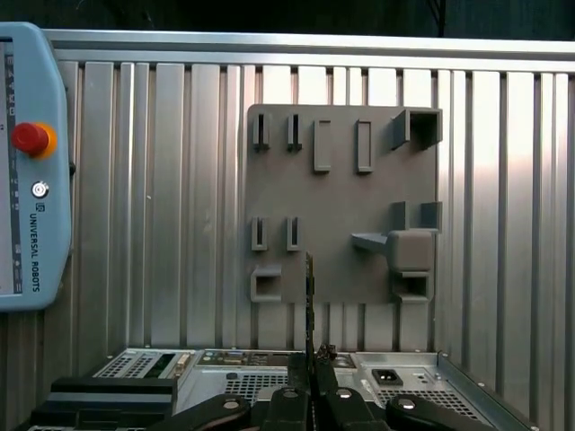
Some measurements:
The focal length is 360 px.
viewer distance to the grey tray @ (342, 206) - 38.9 centimetres
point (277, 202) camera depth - 38.8 centimetres
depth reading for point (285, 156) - 38.9 centimetres
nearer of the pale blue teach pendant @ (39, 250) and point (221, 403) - Point (221, 403)
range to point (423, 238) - 25.3 centimetres
